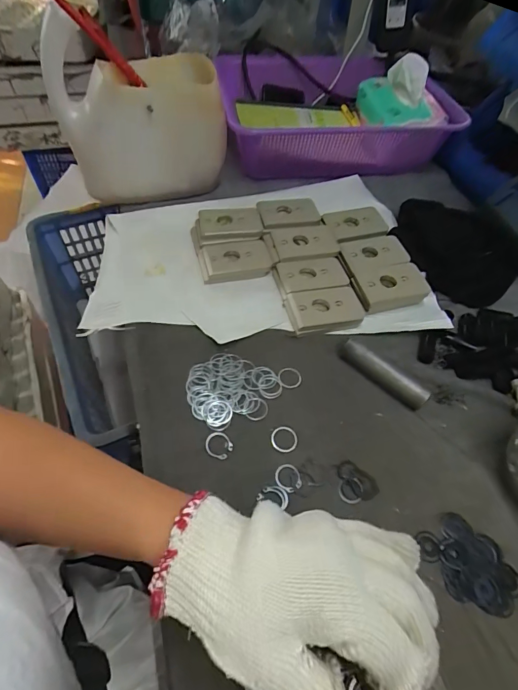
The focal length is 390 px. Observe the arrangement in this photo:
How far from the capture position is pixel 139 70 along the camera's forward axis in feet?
1.627

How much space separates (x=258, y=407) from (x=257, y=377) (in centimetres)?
3.2

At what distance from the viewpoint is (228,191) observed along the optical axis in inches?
21.76

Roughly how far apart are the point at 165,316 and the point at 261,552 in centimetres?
28.0

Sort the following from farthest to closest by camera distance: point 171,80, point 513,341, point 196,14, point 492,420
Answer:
point 196,14, point 171,80, point 513,341, point 492,420

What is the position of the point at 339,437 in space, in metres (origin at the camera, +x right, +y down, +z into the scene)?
(0.074, 0.085, 0.360)

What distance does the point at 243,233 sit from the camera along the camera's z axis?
1.600 feet

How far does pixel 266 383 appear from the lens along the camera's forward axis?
389 millimetres

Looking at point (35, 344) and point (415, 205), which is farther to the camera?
point (35, 344)

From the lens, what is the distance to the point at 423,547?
0.312 m

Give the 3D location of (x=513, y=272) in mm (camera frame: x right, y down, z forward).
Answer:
(318, -91, 492)

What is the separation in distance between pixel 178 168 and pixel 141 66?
0.481 ft

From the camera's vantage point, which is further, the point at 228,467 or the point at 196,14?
the point at 196,14

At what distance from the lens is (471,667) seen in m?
0.266

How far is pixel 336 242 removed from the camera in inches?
19.12

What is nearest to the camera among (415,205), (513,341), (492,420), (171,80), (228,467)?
(228,467)

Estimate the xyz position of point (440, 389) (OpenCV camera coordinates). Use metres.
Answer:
(0.183, 0.045, 0.395)

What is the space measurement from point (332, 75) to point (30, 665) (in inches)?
32.49

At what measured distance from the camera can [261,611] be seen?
0.629 feet

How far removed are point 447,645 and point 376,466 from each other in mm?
128

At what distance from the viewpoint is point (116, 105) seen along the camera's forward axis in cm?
48.7

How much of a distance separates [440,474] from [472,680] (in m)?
0.140

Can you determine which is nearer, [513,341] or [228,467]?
[228,467]
